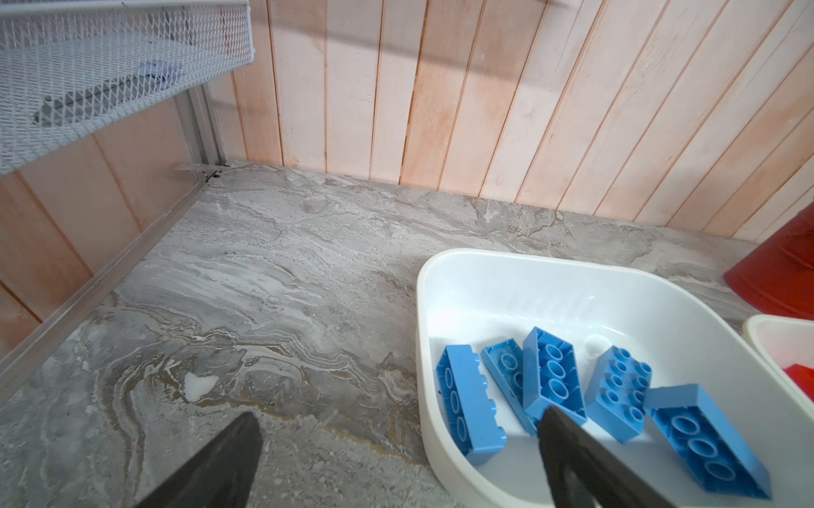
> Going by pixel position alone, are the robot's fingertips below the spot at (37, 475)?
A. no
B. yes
A. no
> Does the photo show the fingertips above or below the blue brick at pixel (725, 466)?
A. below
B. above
B. above
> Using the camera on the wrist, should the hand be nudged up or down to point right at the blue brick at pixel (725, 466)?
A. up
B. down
B. down
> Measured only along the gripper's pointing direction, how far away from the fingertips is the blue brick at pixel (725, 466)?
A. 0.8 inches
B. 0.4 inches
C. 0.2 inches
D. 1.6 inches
D. 1.6 inches
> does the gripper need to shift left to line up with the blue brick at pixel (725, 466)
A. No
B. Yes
A. No
